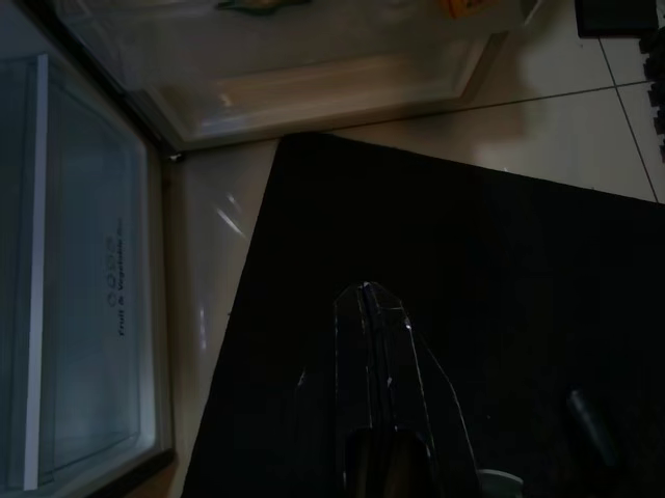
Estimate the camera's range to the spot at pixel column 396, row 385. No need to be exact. about 7 cm
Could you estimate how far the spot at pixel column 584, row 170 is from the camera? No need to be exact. about 69 cm
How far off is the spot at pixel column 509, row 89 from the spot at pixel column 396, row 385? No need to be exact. about 79 cm
